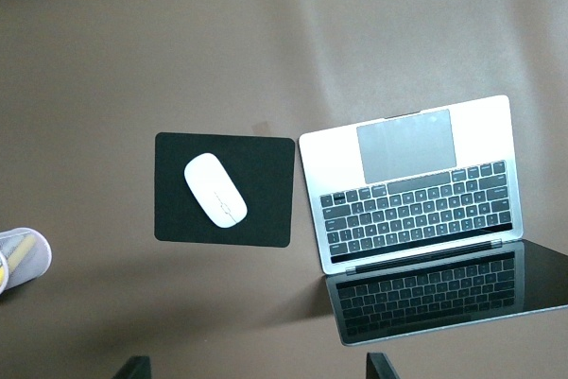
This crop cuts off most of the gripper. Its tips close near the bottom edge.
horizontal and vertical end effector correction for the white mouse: 8.8 centimeters left, then 7.7 centimeters up
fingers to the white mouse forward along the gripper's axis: 36.8 centimeters
